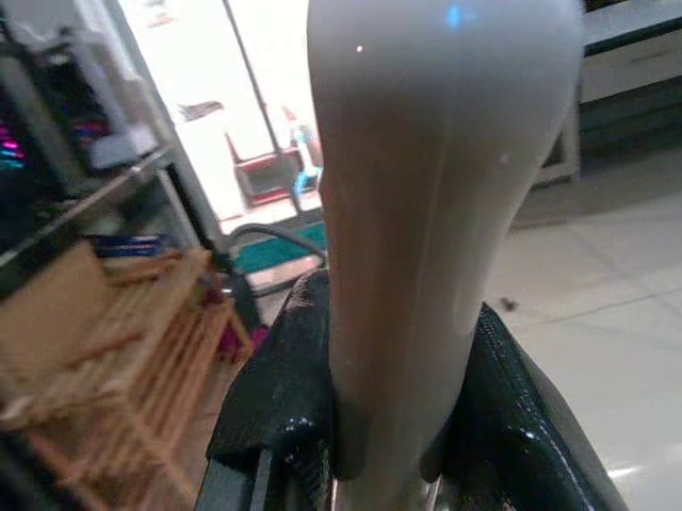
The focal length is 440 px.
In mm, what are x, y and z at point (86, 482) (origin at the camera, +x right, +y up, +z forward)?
(-530, -469, 894)

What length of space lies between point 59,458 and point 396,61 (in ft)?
3.546

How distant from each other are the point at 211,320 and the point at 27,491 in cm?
51.7

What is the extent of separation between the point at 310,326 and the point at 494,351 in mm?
28

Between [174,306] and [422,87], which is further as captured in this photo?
[174,306]

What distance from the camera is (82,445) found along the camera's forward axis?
0.939m

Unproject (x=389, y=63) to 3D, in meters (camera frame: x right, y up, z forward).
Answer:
(0.005, 0.021, 0.048)

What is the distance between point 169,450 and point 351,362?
94.3 centimetres

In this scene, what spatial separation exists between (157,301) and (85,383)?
9.54 inches

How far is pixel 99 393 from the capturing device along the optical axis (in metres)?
0.789

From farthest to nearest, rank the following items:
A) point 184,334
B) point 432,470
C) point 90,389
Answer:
point 184,334, point 90,389, point 432,470

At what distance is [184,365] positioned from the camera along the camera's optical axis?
1.079 m

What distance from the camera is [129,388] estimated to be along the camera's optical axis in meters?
0.801

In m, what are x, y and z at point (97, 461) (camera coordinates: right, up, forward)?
(-0.511, -0.427, 0.898)

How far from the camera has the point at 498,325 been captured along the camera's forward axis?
71 mm

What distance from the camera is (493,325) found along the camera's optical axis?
70 mm

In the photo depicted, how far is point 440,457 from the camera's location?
0.068 m

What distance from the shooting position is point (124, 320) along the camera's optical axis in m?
0.996

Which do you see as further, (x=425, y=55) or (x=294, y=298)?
(x=294, y=298)

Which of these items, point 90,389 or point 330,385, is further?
point 90,389

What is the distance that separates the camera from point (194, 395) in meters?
0.976

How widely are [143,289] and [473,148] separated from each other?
3.956ft

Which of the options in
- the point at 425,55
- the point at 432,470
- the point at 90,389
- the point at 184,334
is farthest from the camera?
the point at 184,334
